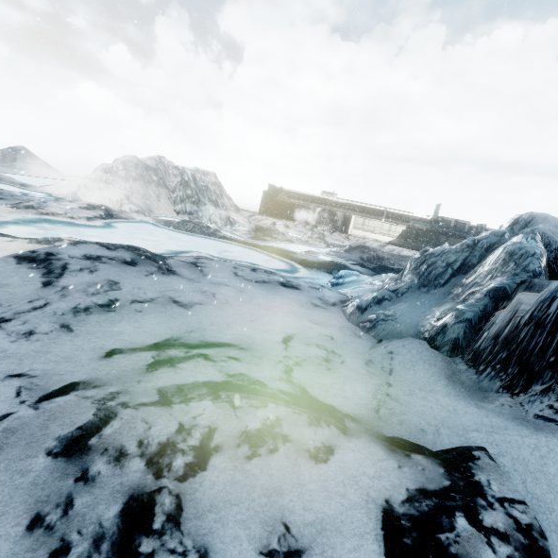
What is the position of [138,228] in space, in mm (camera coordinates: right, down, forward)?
(-10376, -3695, 22174)

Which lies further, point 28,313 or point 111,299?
point 111,299

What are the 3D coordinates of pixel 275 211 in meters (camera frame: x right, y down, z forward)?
(-0.59, -10.32, 45.76)

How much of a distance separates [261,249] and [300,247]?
798 cm

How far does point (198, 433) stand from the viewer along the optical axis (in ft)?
13.1

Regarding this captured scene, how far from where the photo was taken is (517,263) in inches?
323

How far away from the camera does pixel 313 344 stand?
8.26 m

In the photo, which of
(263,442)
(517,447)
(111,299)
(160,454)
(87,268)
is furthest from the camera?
(87,268)

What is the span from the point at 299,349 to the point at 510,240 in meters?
7.27

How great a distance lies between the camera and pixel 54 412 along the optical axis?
4.19 m

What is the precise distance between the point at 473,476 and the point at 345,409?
2.12m

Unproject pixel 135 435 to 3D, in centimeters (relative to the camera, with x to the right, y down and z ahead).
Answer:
(-187, 204, 392)

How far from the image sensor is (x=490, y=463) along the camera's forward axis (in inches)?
176

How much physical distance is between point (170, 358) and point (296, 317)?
16.6 feet

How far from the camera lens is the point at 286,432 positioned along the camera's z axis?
4431 mm

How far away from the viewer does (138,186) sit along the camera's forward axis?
1183 inches

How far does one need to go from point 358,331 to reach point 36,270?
10.3 metres

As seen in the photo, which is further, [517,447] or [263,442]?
[517,447]

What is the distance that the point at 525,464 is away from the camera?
14.5ft

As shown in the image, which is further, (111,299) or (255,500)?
(111,299)

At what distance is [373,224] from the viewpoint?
41.8 metres

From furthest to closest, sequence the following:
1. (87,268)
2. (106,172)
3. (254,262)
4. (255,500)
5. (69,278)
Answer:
1. (106,172)
2. (254,262)
3. (87,268)
4. (69,278)
5. (255,500)

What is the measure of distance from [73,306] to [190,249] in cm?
1184
